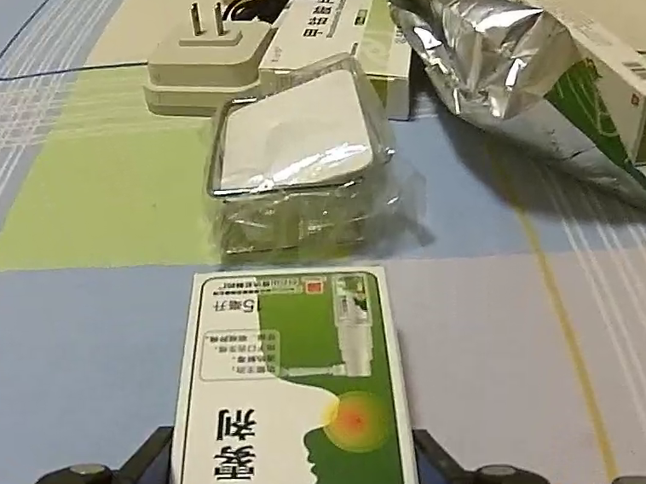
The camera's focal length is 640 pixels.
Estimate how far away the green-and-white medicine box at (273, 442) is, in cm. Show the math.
Actual span ~ 5.2 cm
Edge pixels: (174, 439), (414, 448)
Span in pixels = sqrt((414 - 174)**2 + (448 - 439)**2) = 240 px
Depth = focal length * actual span / span in pixels = 640 * 5.2 / 240 = 13.9 cm
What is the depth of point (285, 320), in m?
0.16
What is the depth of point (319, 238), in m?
0.22
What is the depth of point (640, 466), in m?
0.16
